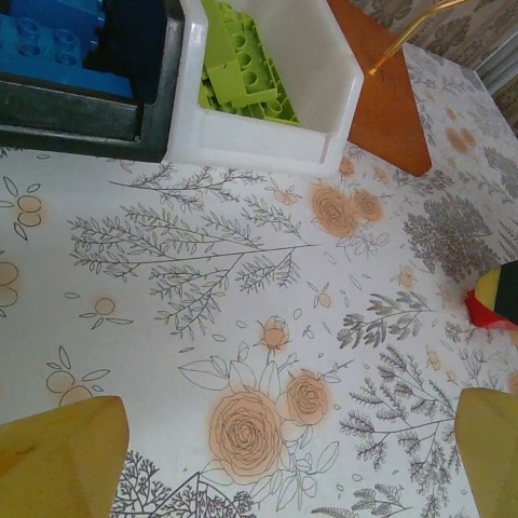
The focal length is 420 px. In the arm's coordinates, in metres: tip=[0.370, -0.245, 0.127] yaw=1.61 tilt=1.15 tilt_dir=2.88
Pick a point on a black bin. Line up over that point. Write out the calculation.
Black bin: at (54, 123)
Going straight down, the gripper lands at: (144, 474)
Offset right in the image ≈ -0.074 m
Offset up in the image ≈ 0.126 m
Image right, in the arm's axes = (cos(yaw), sin(yaw)) = (cos(1.61), sin(1.61)) = (-0.039, 0.999)
Image up, in the arm's axes = (-sin(yaw), cos(yaw)) = (-0.999, -0.039)
Move = offset right × image right + offset up × image up = -0.074 × (-0.039, 0.999) + 0.126 × (-0.999, -0.039) = (-0.123, -0.079) m
Goal = tip + move = (0.370, -0.245) + (-0.123, -0.079) = (0.247, -0.324) m
Distance to move = √((-0.123)² + (-0.079)²) = 0.146 m
Already lined up (within 0.02 m)? 0.146 ≥ 0.02, so no
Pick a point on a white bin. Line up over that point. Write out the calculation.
White bin: at (259, 146)
Going straight down, the gripper lands at: (144, 474)
Offset right in the image ≈ 0.024 m
Offset up in the image ≈ 0.167 m
Image right, in the arm's axes = (cos(yaw), sin(yaw)) = (cos(1.61), sin(1.61)) = (-0.039, 0.999)
Image up, in the arm's axes = (-sin(yaw), cos(yaw)) = (-0.999, -0.039)
Move = offset right × image right + offset up × image up = 0.024 × (-0.039, 0.999) + 0.167 × (-0.999, -0.039) = (-0.168, 0.017) m
Goal = tip + move = (0.370, -0.245) + (-0.168, 0.017) = (0.202, -0.228) m
Distance to move = √((-0.168)² + 0.017²) = 0.169 m
Already lined up (within 0.02 m)? 0.169 ≥ 0.02, so no
